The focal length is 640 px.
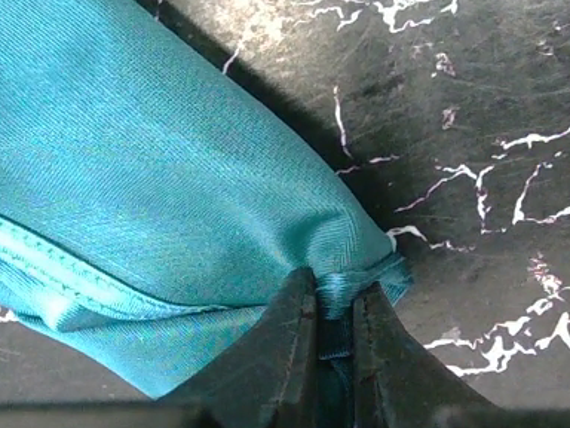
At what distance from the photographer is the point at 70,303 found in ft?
0.51

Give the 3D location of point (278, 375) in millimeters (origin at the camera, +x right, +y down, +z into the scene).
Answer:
(-1, 22, 88)

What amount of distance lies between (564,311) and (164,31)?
0.12 meters

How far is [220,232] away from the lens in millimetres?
144

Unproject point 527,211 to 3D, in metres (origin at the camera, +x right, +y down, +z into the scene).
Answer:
(0.057, -0.001, 0.146)

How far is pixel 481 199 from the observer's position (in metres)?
0.15

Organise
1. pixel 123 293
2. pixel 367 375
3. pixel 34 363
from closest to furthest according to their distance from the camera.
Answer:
pixel 367 375, pixel 123 293, pixel 34 363

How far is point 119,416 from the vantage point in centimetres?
3.4

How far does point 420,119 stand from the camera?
14.3 centimetres

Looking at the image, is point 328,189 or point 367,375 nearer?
point 367,375

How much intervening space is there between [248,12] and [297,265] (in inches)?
2.21

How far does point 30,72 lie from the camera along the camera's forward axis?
14.1 centimetres

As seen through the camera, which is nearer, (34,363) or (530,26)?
(530,26)

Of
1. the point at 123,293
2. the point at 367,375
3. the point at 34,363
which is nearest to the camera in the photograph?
the point at 367,375

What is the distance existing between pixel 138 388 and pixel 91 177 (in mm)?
56

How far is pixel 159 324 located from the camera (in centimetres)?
15.4

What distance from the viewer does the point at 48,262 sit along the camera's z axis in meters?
0.15

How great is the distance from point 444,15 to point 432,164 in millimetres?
33

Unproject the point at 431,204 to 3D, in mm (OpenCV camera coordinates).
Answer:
(35, -2, 149)

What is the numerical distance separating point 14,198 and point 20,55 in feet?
0.10

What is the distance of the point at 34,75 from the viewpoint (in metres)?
0.14
